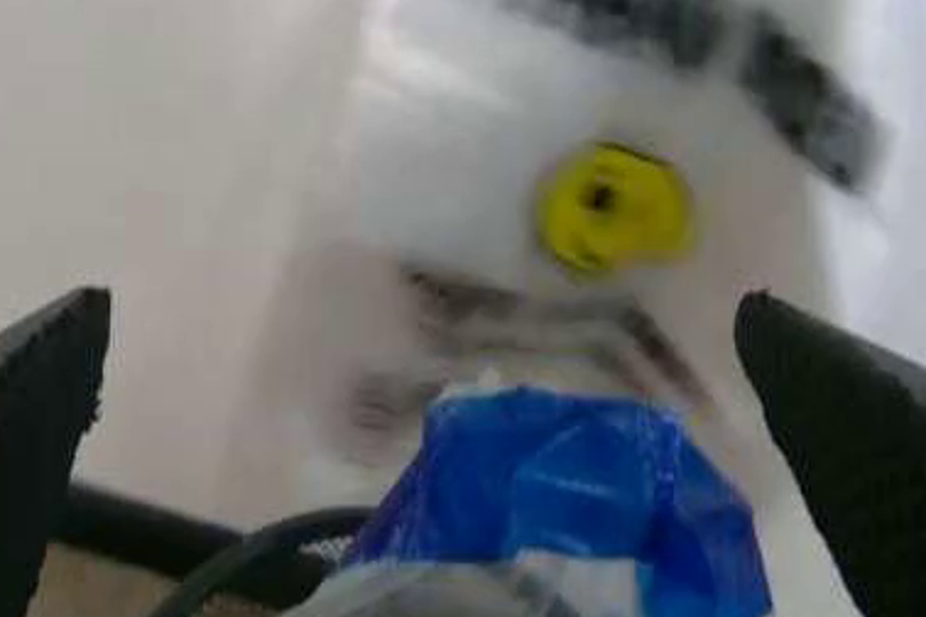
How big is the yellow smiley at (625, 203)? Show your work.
Actual size ≈ 8.0 cm
Edge pixels: (536, 222), (687, 190)
Size in the image = √((687 - 536)² + (222 - 190)²) = 154 px
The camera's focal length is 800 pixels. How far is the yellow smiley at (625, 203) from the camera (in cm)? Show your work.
Depth = focal length × actual size / size in the image = 800 × 8.0 / 154 = 41.6 cm
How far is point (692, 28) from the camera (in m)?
0.37
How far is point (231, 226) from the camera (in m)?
0.44
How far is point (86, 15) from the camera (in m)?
0.38
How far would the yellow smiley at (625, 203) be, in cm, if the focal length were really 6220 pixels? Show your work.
Depth = focal length × actual size / size in the image = 6220 × 8.0 / 154 = 323.1 cm
